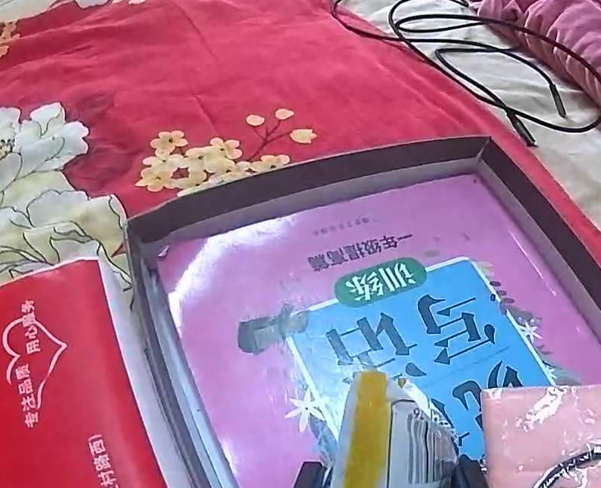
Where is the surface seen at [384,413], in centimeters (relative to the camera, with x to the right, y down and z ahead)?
(1.7, 3.4, 8.8)

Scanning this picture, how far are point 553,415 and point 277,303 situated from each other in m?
0.138

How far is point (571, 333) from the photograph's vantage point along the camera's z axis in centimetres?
22.5

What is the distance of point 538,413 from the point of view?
0.131m

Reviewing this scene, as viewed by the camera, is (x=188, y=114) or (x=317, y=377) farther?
(x=188, y=114)

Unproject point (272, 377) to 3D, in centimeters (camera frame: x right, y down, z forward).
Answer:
(-1.3, 5.9, 20.2)

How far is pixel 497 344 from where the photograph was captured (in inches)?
8.56

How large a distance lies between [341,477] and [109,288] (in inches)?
3.88

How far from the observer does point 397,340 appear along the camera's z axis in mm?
216

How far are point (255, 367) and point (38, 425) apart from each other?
0.113 metres

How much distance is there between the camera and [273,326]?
0.218 meters

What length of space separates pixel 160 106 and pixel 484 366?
0.289 meters

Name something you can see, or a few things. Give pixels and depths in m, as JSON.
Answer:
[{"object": "grey tray", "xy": [315, 169], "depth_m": 0.255}]

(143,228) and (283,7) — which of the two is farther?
(283,7)

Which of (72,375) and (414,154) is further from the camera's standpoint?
(414,154)

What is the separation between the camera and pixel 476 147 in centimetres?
28.4

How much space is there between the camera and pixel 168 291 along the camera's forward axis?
0.730 ft

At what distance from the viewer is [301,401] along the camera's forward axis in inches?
7.71
